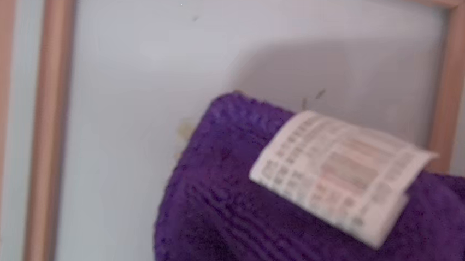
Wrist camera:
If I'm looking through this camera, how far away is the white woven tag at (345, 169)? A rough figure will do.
Estimated at 6 centimetres.
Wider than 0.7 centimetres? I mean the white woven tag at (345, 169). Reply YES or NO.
YES
